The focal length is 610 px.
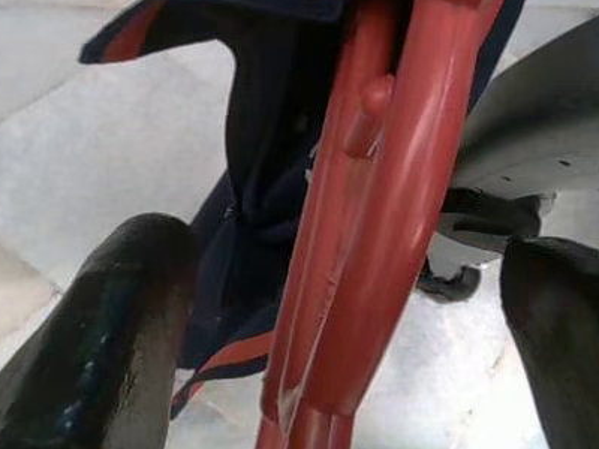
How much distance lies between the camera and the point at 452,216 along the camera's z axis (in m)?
0.359

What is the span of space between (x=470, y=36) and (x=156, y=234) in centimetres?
5.3

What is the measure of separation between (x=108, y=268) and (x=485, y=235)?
319mm

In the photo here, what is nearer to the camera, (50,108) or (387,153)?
(387,153)

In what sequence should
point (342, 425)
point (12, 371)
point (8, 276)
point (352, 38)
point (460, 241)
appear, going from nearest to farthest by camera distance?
point (12, 371)
point (342, 425)
point (352, 38)
point (460, 241)
point (8, 276)

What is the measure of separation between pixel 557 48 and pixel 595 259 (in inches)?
9.18

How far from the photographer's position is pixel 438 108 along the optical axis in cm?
6.8

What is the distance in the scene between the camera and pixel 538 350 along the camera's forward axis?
0.305 feet

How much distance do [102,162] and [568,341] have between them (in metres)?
0.751

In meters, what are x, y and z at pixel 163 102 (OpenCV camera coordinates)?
(-0.180, -0.162, 0.796)

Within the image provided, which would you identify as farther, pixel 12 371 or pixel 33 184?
pixel 33 184

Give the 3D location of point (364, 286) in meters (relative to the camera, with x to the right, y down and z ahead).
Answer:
(0.008, 0.007, 0.073)

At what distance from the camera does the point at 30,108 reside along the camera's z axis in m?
0.776

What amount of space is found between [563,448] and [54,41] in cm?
85.4

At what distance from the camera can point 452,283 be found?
2.478 ft

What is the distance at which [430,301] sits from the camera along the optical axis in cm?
77.6

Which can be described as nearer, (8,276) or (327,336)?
(327,336)

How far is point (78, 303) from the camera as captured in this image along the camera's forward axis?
70 mm

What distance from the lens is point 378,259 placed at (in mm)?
72

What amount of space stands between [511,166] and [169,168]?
1.764 ft

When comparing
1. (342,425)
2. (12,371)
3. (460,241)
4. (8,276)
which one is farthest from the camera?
(8,276)

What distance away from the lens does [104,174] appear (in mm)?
766

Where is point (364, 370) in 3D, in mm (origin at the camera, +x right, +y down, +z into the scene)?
(9, 19, 80)
